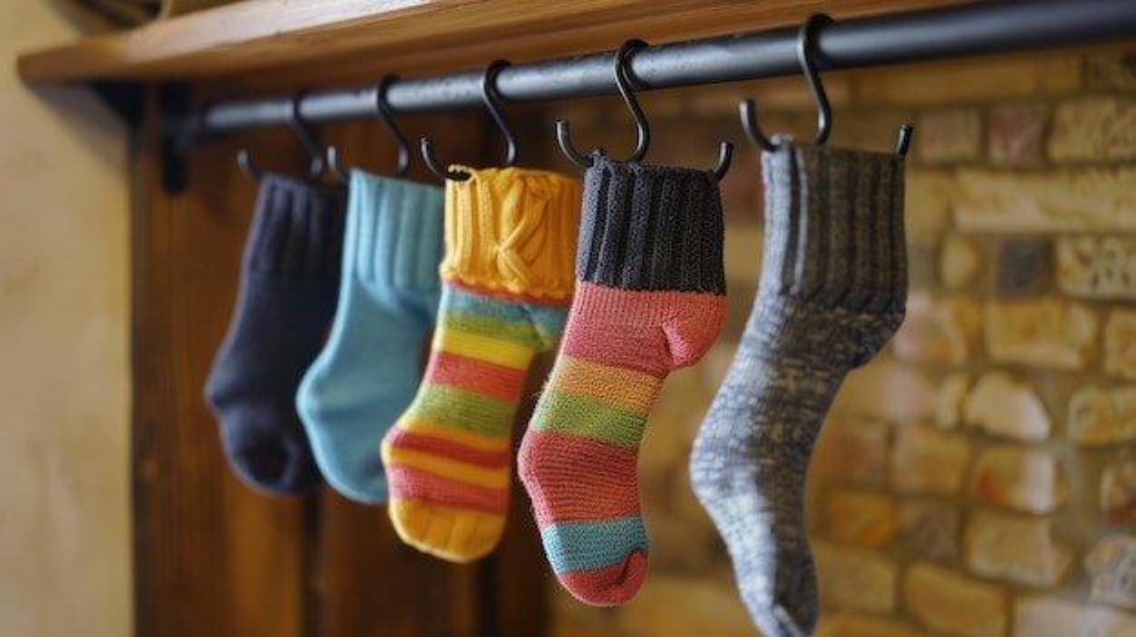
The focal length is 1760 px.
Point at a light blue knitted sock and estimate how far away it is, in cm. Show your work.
Position in the image: (372, 331)
Edge pixels: (340, 490), (405, 182)
Size in pixels = √((405 − 340)² + (490 − 182)²) = 315 px
Real size ≈ 19.4 cm
Distance from the camera = focal length × real size / size in pixels = 1760 × 19.4 / 315 = 108.4 cm
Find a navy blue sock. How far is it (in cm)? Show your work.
Position in the image: (278, 334)
Edge pixels: (256, 487), (300, 182)
Size in pixels = √((300 − 256)² + (487 − 182)²) = 308 px
Real size ≈ 19.9 cm
Distance from the camera = focal length × real size / size in pixels = 1760 × 19.9 / 308 = 113.7 cm
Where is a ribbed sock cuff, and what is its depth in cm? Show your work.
Position in the image: (835, 225)
Edge pixels: (806, 146), (862, 309)
Size in pixels = √((862 − 806)² + (309 − 146)²) = 172 px
Real size ≈ 8.3 cm
Distance from the camera = focal length × real size / size in pixels = 1760 × 8.3 / 172 = 84.9 cm
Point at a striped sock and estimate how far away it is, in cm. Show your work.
Position in the image: (619, 367)
Edge pixels: (568, 588), (663, 167)
Size in pixels = √((663 − 568)² + (588 − 167)²) = 432 px
Real size ≈ 22.5 cm
Distance from the camera = focal length × real size / size in pixels = 1760 × 22.5 / 432 = 91.7 cm
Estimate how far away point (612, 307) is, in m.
0.911
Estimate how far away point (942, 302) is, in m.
1.280
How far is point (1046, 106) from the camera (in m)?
1.200
